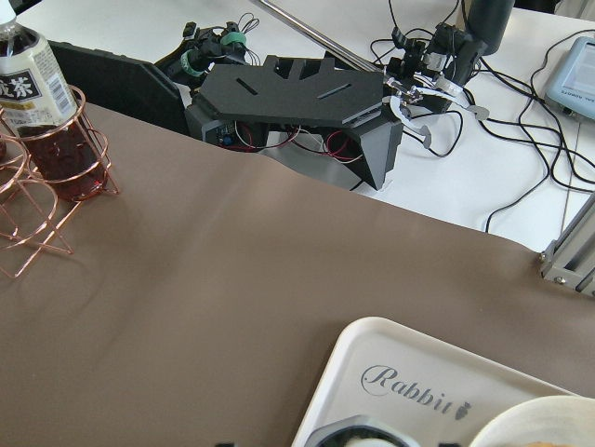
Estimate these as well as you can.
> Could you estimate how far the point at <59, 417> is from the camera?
35.9 centimetres
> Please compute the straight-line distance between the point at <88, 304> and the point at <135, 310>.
4.9 centimetres
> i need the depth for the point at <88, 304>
42.2 centimetres
